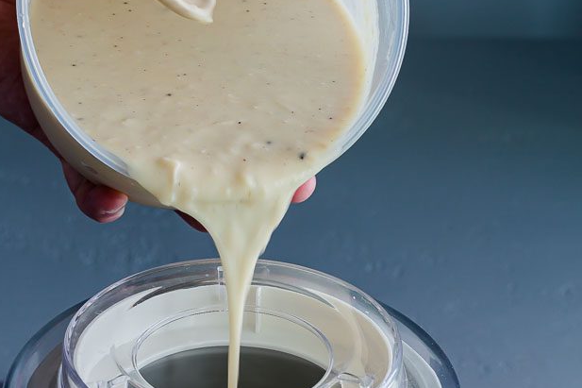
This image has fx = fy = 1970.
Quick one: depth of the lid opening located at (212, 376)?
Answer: ~33.6 inches
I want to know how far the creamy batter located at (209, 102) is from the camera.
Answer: ~32.8 inches
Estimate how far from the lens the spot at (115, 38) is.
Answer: ~33.8 inches
